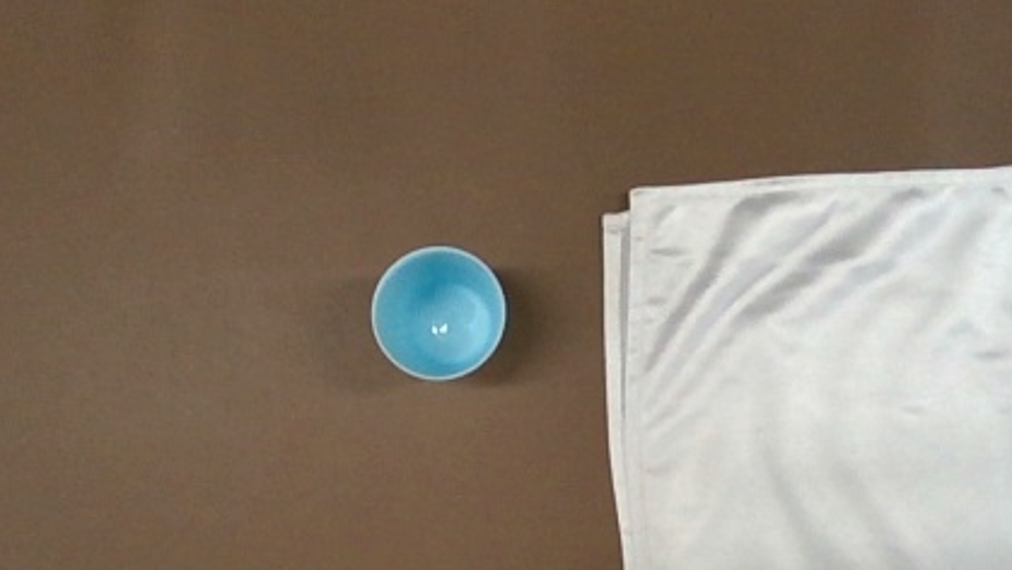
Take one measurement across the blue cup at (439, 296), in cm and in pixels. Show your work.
Real size ≈ 8.2 cm
Opposite edges: (439, 247), (439, 380)
Size in pixels = 380 - 247 = 133 px
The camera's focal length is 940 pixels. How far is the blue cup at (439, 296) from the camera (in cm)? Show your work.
Distance = focal length * real size / size in pixels = 940 * 8.2 / 133 = 58.0 cm
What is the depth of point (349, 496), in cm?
62.2
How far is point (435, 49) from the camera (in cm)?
62.0
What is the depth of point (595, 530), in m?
0.62
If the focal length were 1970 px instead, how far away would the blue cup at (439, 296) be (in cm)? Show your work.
Distance = focal length * real size / size in pixels = 1970 * 8.2 / 133 = 121.5 cm
